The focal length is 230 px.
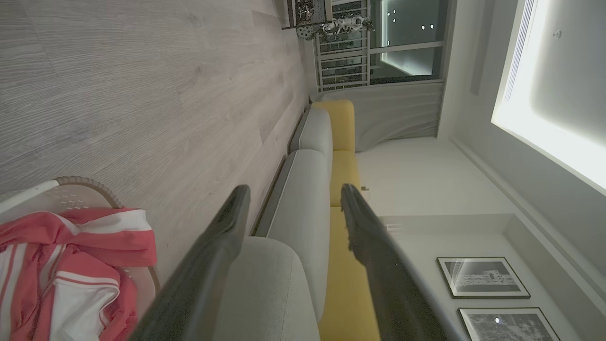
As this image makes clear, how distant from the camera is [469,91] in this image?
352.9cm

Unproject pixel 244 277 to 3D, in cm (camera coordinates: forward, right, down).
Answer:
(62.5, -15.4, 31.3)

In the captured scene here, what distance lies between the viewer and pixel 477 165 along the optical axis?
10.062ft

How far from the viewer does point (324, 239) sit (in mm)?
1362

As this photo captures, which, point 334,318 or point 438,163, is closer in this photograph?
point 334,318

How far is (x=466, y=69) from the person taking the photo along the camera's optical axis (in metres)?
3.459

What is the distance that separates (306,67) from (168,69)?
3092mm

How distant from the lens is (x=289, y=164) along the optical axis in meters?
1.711

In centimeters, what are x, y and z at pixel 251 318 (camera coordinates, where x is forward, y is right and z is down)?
(53.1, -11.7, 36.6)

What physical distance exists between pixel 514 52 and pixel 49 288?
13.002 ft

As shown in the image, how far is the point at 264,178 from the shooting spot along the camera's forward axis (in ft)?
4.778

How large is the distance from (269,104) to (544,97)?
9.891 ft

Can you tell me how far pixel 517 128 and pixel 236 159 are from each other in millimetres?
3232

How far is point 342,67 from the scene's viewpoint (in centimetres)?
378.8

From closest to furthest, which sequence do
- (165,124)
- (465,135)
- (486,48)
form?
(165,124) → (486,48) → (465,135)

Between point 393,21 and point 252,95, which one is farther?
point 393,21

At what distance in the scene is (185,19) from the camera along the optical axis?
0.759 m

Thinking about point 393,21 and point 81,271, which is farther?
point 393,21

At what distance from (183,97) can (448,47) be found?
13.346 ft

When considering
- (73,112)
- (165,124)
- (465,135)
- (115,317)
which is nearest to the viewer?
(115,317)

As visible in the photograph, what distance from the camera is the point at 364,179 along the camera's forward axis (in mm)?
3052

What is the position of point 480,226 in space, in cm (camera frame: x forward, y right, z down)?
(241.3, 192.3, 68.5)

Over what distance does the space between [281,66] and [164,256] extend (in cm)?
181.5
